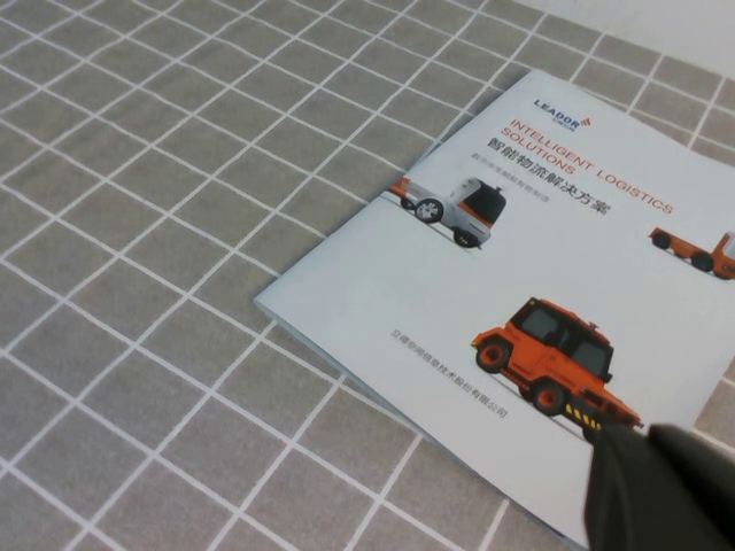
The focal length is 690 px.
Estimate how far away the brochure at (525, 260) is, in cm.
40.1
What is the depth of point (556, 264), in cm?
41.4
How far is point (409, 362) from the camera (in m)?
0.364
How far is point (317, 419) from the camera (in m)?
0.342
